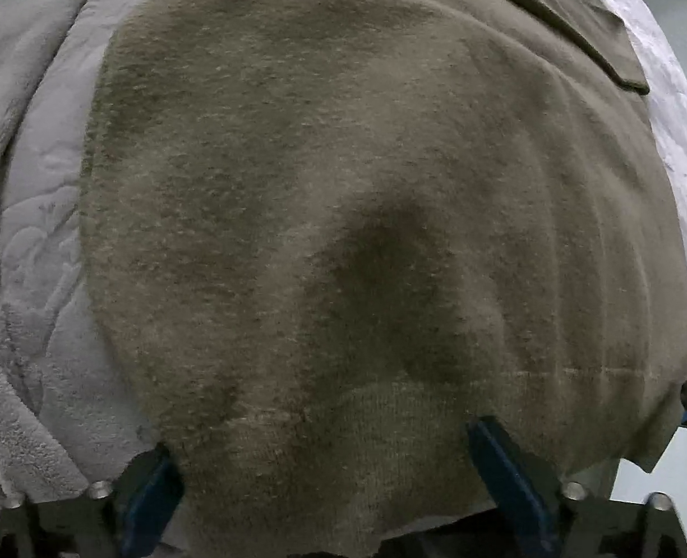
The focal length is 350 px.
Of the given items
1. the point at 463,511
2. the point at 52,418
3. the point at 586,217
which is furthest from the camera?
the point at 586,217

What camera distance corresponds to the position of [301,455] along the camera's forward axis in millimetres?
98

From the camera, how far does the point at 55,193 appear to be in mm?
94

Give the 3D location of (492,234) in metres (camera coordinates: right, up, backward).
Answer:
(0.056, 0.018, -0.122)

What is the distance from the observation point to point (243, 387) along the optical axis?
0.095 meters

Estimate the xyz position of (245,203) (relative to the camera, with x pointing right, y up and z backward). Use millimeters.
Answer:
(-30, 24, -103)

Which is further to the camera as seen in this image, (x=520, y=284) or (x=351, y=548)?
(x=520, y=284)

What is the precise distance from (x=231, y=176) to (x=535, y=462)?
0.400 feet

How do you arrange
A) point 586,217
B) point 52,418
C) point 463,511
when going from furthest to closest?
point 586,217 → point 463,511 → point 52,418

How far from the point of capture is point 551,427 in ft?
0.395

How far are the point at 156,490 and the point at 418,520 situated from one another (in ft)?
0.329

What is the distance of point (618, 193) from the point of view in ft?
0.530

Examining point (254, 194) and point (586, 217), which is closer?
point (254, 194)

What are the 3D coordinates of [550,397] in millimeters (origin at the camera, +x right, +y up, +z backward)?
(88, -48, -120)

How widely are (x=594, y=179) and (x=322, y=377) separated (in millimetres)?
180

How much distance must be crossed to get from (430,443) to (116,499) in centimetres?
10.0

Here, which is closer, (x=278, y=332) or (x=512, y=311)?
(x=278, y=332)

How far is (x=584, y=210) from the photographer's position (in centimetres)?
14.2

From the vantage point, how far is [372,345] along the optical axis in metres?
0.108

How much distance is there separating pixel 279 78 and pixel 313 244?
0.064 metres

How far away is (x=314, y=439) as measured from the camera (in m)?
0.099

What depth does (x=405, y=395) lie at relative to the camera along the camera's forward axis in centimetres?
10.8

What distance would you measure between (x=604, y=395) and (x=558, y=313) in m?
0.060
